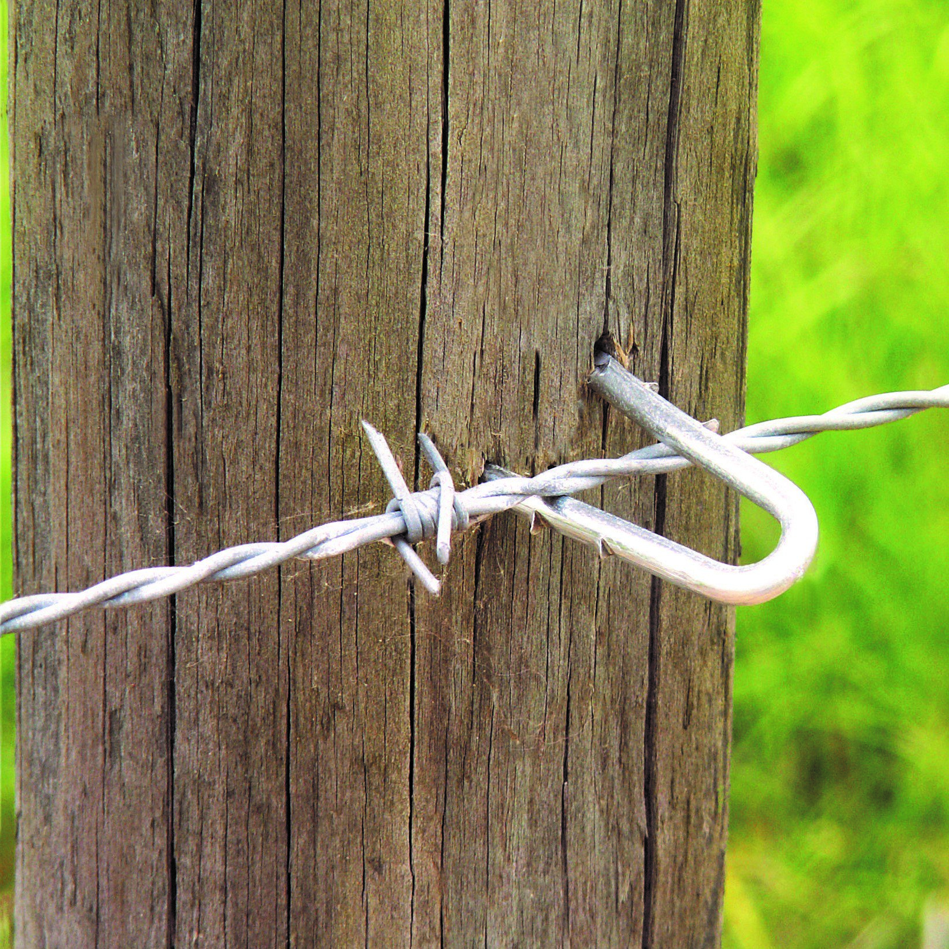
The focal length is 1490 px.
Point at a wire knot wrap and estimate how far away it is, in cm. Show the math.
Pixel: (421, 505)
Edge pixels: (366, 421), (439, 590)
Span in the image = √((439 - 366)² + (590 - 421)²) = 184 px
True span ≈ 2.8 cm
Depth = focal length × true span / span in the image = 1490 × 2.8 / 184 = 22.7 cm
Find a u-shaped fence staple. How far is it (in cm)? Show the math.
Pixel: (717, 465)
Edge pixels: (589, 385), (794, 581)
Span in the image = √((794 - 589)² + (581 - 385)²) = 284 px
True span ≈ 4.3 cm
Depth = focal length × true span / span in the image = 1490 × 4.3 / 284 = 22.6 cm
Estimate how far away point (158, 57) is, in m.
0.232
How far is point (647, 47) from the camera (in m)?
0.245
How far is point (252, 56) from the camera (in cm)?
23.1
